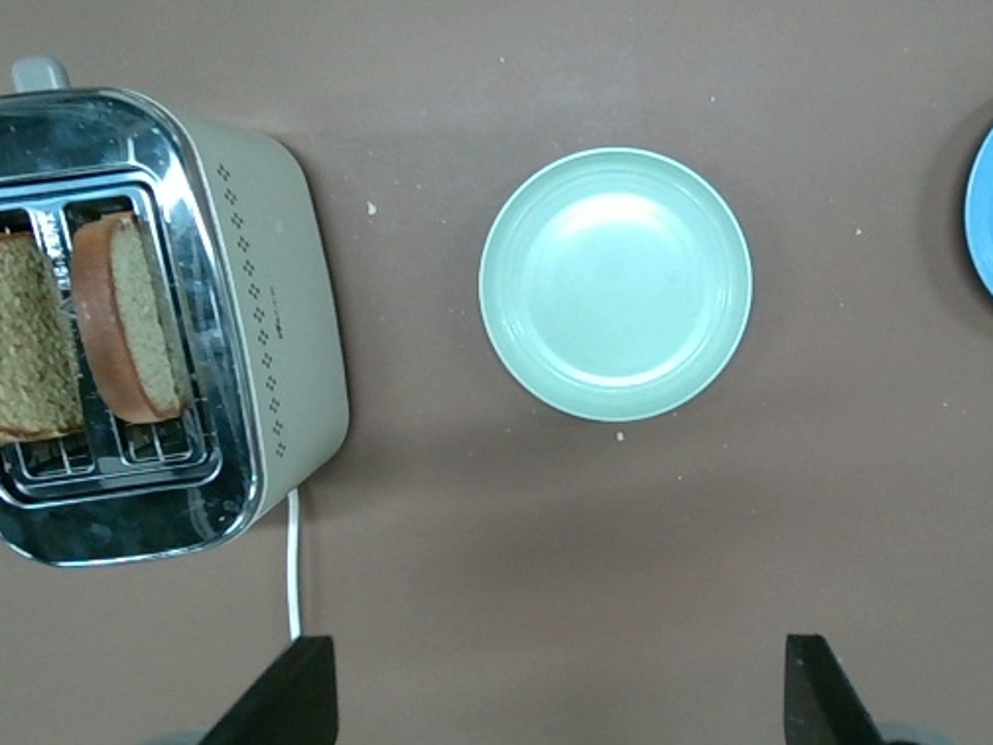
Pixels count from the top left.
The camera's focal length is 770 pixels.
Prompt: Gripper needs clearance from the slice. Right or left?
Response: right

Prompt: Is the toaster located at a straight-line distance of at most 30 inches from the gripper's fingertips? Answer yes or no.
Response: yes

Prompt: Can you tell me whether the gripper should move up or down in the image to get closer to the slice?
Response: up

